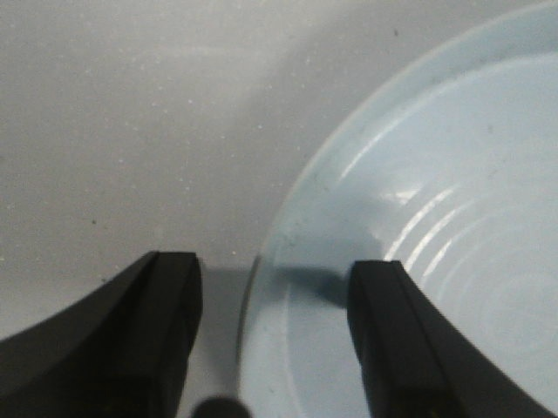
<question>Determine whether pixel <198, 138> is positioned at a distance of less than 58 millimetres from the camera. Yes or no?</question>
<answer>no</answer>
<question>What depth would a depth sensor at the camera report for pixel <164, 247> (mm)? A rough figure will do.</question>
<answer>123 millimetres</answer>
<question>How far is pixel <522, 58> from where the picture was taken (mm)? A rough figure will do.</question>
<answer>118 millimetres</answer>
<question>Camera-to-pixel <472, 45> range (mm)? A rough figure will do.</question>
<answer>116 millimetres</answer>
